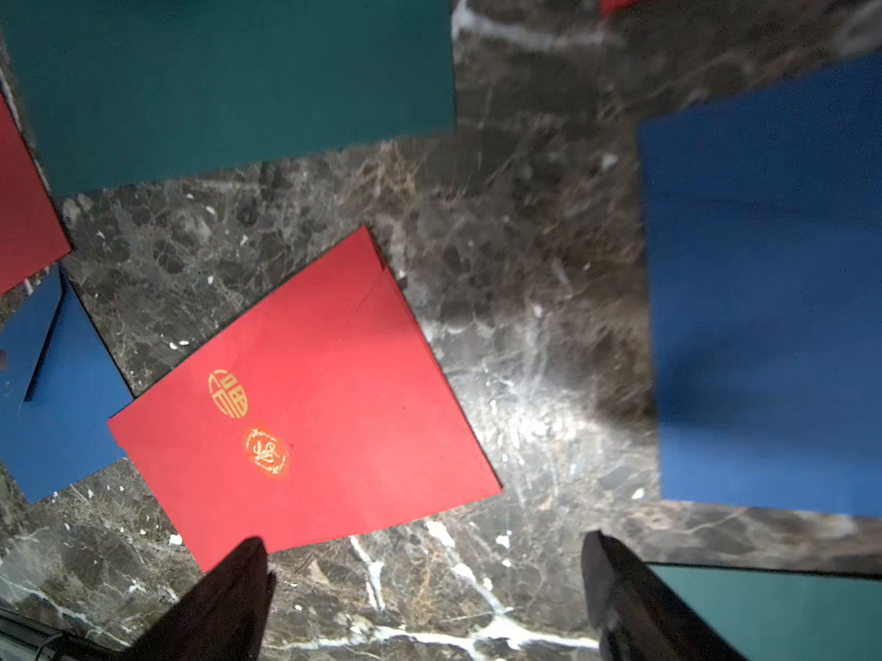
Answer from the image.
Q1. Image-frame direction for moving the red envelope located at (x=303, y=436) into line with the gripper: left or right?
A1. Right.

Q2. in this photo, which way does the red envelope located at (x=303, y=436) have to slide to end up at the green envelope located at (x=166, y=88): right or left?
A2. Left.

Q3. Which vertical direction in the image takes the gripper toward the green envelope located at (x=166, y=88), down or up?
A3. Up.

Q4. Say the robot moves its gripper 20 cm forward in the direction it's pointing. Would the fingertips end up past where they'd be level with the green envelope located at (x=166, y=88)? Yes or no?
A4. Yes.

